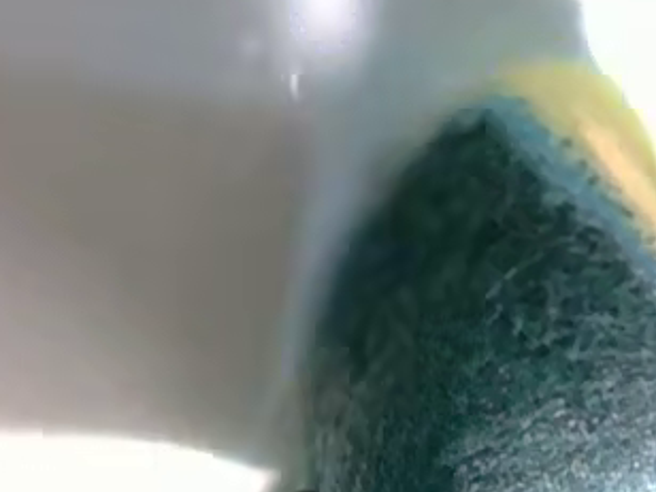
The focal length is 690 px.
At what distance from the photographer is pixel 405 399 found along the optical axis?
0.075 meters

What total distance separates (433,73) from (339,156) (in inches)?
0.54

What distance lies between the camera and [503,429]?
76 mm

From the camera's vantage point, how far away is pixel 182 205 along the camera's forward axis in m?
0.074

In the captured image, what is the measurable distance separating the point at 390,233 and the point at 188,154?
0.079 feet

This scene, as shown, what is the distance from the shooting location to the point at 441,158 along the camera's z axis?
81 mm

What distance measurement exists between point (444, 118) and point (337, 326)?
0.027 m

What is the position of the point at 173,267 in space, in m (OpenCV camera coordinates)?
(-0.017, 0.002, 0.077)

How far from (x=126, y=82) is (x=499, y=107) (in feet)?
0.135

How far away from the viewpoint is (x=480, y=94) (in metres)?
0.080

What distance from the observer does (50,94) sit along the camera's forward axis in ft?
0.210

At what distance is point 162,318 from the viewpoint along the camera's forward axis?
0.079m

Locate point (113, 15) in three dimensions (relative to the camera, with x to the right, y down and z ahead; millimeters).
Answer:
(-19, -20, 63)

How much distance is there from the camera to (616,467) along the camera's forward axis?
0.275 feet

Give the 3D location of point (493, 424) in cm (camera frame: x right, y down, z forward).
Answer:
(1.9, 2.0, 7.6)

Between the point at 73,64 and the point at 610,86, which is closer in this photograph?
the point at 73,64

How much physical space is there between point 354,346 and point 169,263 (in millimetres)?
23

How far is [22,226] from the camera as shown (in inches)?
2.71

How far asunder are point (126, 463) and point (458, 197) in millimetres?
53
